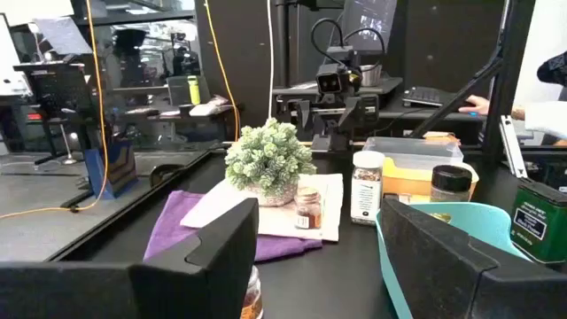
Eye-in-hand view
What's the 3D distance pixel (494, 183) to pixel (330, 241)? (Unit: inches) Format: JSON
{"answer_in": 15.3}
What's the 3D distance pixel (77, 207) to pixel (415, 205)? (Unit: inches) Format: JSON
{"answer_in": 122.7}
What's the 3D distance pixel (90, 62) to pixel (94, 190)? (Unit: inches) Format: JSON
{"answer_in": 47.2}
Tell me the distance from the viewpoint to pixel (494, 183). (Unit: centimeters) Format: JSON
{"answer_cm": 56.4}
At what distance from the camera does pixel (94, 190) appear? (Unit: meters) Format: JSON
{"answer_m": 2.735}
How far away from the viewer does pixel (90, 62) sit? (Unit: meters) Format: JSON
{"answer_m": 2.288}
